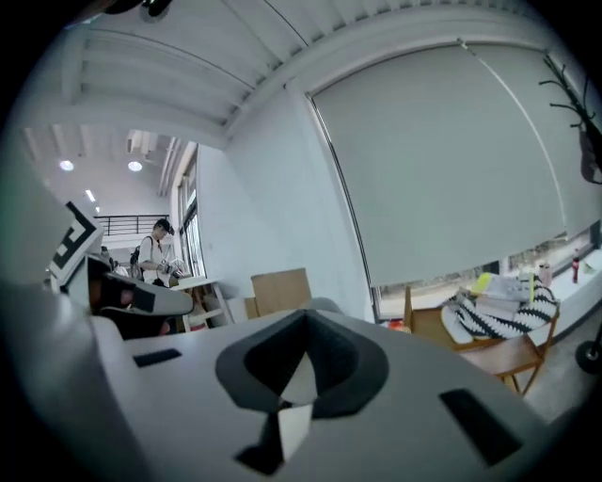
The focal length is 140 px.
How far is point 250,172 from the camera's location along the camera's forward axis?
4.170ft

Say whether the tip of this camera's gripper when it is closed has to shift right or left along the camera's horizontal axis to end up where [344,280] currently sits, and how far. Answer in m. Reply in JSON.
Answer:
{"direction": "right", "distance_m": 0.244}

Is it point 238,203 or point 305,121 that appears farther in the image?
point 238,203

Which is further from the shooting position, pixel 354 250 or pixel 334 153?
pixel 334 153

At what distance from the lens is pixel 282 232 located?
1.08 m

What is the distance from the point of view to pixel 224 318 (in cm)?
141.9

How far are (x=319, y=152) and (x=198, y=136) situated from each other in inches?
60.78

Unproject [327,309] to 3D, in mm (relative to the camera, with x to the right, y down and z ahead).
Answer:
(148, 438, 875)

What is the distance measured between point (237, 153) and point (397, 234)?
178.5 centimetres

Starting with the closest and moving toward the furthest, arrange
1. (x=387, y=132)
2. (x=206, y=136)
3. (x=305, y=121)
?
(x=387, y=132) < (x=305, y=121) < (x=206, y=136)

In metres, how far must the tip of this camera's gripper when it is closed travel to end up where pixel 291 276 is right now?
0.97

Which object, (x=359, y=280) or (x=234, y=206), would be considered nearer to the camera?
(x=359, y=280)

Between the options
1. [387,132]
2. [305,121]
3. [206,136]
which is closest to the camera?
[387,132]

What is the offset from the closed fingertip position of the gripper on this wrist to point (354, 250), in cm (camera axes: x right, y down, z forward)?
(30.8, -0.1, 74.1)

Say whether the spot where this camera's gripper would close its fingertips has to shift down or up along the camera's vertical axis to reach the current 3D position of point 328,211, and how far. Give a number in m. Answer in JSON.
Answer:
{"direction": "up", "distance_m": 0.243}

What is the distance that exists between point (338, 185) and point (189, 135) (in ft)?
5.88

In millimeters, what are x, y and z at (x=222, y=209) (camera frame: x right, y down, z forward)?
(-1047, -417, 1625)

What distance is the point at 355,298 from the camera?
2.600 ft

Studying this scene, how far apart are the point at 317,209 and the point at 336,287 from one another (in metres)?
0.52

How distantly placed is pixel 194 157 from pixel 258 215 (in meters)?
4.48

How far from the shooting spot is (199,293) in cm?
183.7

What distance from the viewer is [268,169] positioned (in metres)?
1.13

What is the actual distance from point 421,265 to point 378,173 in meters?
0.69

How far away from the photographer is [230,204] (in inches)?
59.04

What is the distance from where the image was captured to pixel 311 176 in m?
0.92

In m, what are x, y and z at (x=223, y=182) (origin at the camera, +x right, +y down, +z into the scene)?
(-1.048, -0.772, 1.593)

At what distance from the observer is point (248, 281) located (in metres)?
1.39
